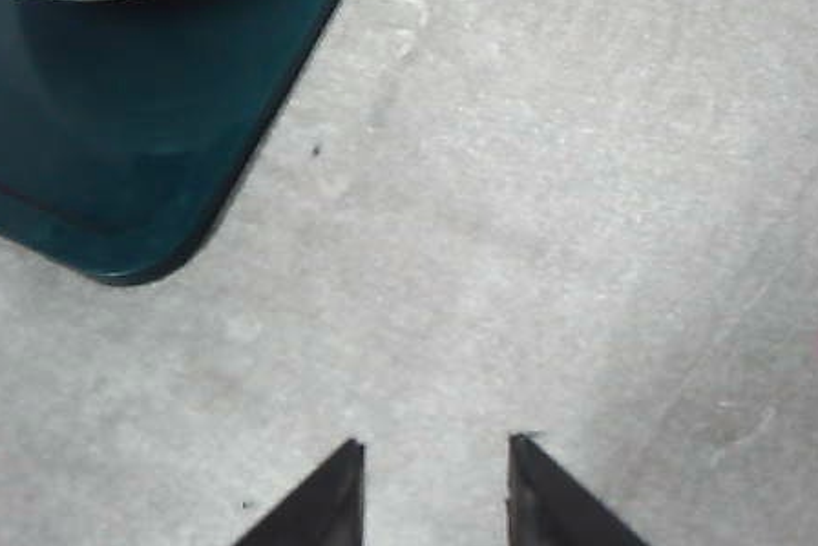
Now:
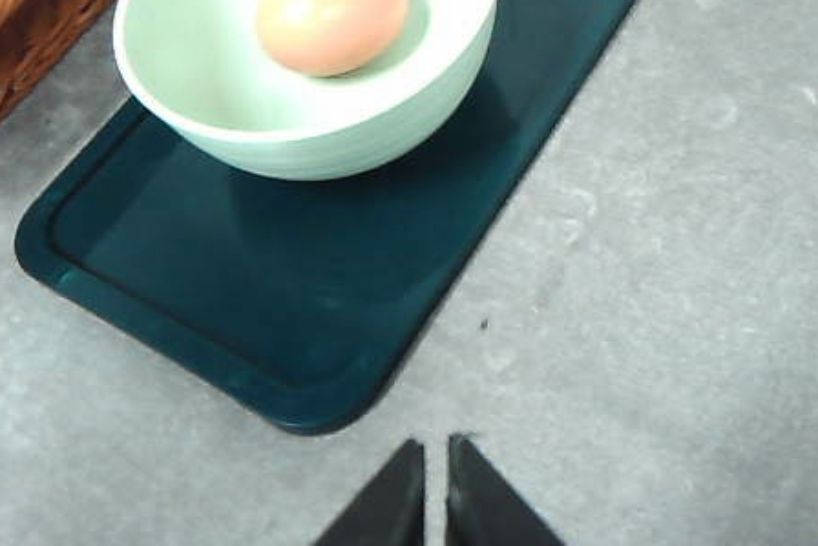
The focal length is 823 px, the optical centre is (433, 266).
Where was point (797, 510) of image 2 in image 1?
[638, 301]
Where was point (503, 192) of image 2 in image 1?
[325, 4]
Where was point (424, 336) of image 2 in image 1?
[251, 169]
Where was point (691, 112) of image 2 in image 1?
out of view
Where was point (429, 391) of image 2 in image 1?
[263, 226]
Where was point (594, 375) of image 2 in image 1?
[434, 191]
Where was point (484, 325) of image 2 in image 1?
[316, 152]
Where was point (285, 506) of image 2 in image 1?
[114, 361]
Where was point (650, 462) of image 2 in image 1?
[495, 272]
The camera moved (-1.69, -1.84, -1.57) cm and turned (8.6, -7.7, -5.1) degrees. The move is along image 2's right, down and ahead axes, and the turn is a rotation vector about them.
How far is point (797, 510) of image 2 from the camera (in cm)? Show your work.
Same point in image 1: (638, 301)
Lens distortion: small
With the camera's turn undone = (638, 301) rotated by (-8.6, 7.7, 5.1) degrees = (756, 456)
Shift in y = 456 - 510 = -54 px
Pixels from centre = 456 - 266 = 190 px
Depth = (focal length * move down - pixels from centre * move ahead) / shift = (823 * (-1.84) - 190 * (-1.57)) / (-54) = (-1514.32 - (-298.3)) / (-54) = -1216.02 / (-54) = 22.5 cm
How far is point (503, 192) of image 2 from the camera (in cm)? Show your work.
Same point in image 1: (325, 4)
Lens distortion: small
With the camera's turn undone = (325, 4) rotated by (-8.6, 7.7, 5.1) degrees = (455, 133)
Shift in y = 133 - 192 = -59 px
Pixels from centre = 133 - 266 = -133 px
Depth = (focal length * move down - pixels from centre * move ahead) / shift = (823 * (-1.84) - (-133) * (-1.57)) / (-59) = (-1514.32 - 208.81) / (-59) = -1723.13 / (-59) = 29.2 cm
